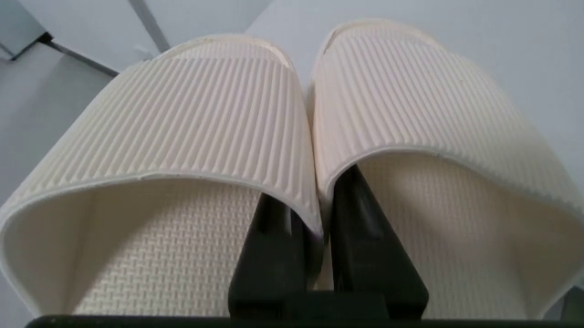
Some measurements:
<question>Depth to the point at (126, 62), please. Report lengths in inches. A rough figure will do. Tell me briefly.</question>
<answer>From the lens, the point at (126, 62) is about 40in away.</answer>
